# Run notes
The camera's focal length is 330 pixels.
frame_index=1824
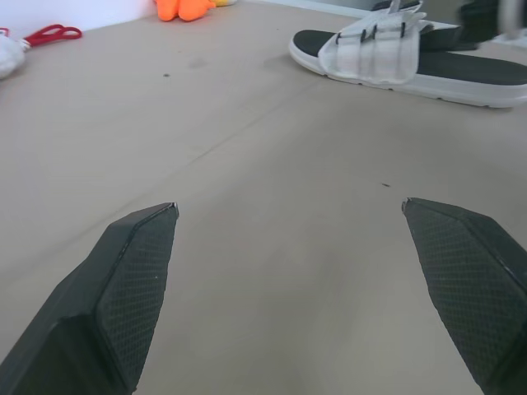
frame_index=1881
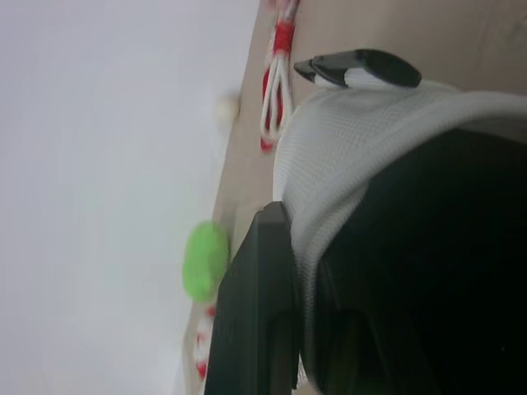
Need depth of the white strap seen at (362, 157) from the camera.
It's 0.062 metres away.

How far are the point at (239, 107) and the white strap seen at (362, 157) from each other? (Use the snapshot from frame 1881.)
Roughly 0.520 metres.

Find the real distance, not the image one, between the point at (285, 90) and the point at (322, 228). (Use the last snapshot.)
Looks like 0.285 metres.

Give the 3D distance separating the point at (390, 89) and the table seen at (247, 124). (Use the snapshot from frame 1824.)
My estimate is 0.180 metres.

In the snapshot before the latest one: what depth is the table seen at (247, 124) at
Depth: 0.286 metres.

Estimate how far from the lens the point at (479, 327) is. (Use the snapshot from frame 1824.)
It's about 0.067 metres away.

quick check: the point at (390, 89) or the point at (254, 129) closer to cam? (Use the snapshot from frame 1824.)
The point at (254, 129), I think.

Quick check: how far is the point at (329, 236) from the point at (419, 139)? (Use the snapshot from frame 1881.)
About 0.025 metres, straight-line.

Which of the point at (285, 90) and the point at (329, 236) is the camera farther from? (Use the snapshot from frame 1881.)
The point at (285, 90) sits farther back.

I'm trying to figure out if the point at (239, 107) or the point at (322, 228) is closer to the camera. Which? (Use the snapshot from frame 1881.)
the point at (322, 228)

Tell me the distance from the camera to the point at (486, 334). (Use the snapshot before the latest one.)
About 0.065 metres.

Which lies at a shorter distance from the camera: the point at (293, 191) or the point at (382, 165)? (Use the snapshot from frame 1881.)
The point at (382, 165) sits closer.

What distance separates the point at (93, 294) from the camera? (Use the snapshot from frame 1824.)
About 0.058 metres.

